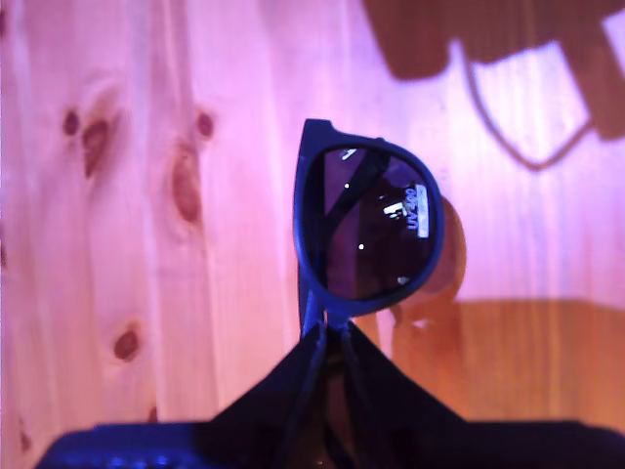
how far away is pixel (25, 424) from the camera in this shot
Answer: ~33.2 cm
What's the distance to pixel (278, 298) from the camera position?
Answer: ~23.8 cm
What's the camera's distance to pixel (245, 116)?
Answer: ~24.1 cm
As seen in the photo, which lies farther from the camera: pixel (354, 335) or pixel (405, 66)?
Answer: pixel (405, 66)
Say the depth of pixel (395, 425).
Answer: ~7.4 cm
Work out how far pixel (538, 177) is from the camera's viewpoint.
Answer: ~18.5 cm
